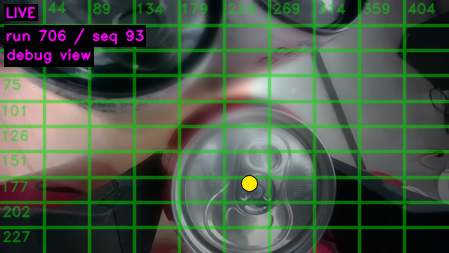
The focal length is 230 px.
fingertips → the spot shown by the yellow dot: 37 mm
